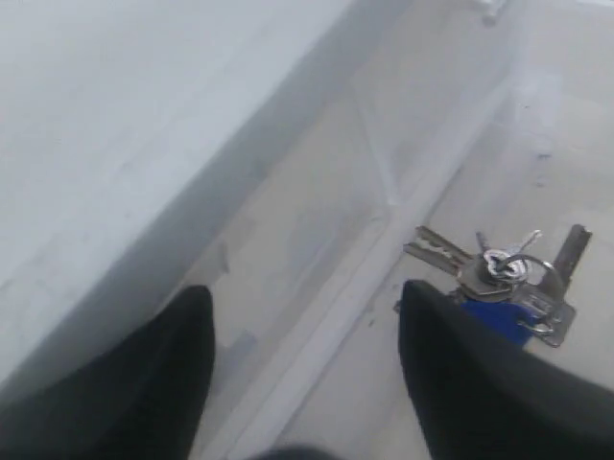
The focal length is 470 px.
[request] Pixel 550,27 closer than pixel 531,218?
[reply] No
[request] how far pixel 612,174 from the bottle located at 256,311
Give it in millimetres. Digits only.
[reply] Bottle not found
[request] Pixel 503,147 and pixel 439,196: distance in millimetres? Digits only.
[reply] 67
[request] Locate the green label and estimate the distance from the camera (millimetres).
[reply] Can't see any green label
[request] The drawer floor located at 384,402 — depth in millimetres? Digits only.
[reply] 284
